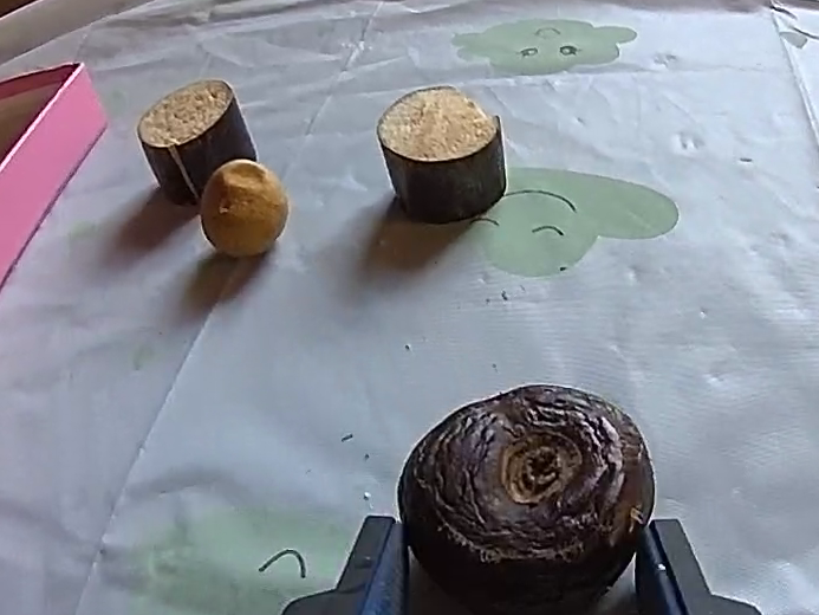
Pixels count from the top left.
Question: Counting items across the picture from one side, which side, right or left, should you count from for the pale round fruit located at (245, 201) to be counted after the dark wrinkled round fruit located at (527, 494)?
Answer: right

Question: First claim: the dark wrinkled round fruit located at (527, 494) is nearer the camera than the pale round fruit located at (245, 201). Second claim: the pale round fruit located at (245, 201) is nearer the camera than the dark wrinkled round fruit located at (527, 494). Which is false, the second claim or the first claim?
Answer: the second claim

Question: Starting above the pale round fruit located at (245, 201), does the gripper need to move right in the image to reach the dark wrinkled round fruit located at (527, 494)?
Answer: yes

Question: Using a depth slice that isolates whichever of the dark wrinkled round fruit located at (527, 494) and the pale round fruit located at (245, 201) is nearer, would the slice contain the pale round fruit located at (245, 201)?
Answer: no

